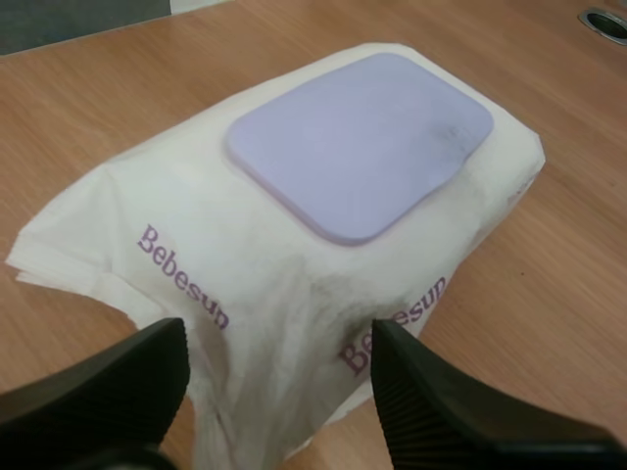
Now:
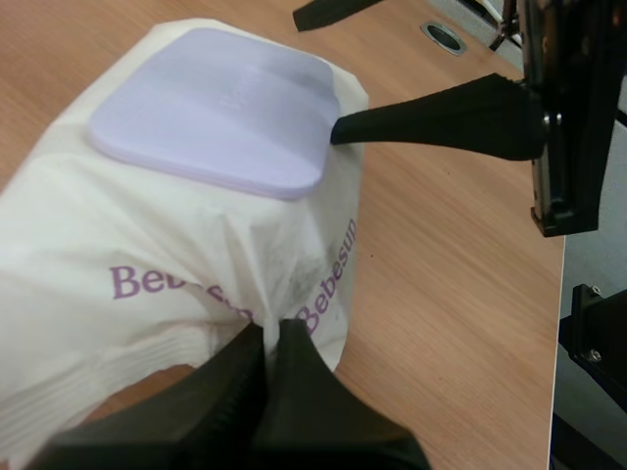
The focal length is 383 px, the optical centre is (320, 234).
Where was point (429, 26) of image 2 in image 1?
[589, 15]
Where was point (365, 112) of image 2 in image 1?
moved
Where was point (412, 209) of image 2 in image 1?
[567, 224]
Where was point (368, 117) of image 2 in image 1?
moved
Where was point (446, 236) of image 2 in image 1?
[607, 256]
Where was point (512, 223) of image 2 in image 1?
out of view
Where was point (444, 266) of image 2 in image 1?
[604, 290]
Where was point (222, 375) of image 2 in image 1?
on the gripper
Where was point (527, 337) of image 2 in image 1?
out of view
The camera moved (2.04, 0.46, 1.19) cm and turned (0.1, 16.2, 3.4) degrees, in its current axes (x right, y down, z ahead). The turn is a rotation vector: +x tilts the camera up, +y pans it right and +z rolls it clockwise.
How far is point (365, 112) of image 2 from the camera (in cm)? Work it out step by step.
Match in image 1: it moved, so can't triangulate
Depth by eye ≈ 14.5 cm
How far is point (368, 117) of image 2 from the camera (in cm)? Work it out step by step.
Match in image 1: it moved, so can't triangulate
Depth by eye ≈ 14.3 cm
